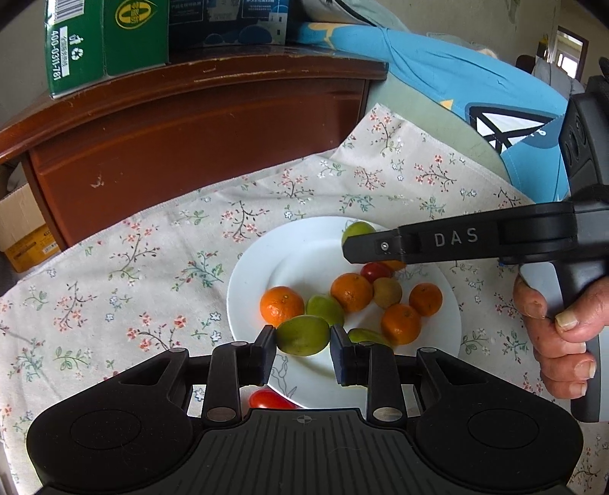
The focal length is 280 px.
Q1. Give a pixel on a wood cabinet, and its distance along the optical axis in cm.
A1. (x=190, y=151), 27.1 cm

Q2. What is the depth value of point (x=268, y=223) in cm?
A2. 30.1 cm

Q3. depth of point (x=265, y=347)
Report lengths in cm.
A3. 11.5 cm

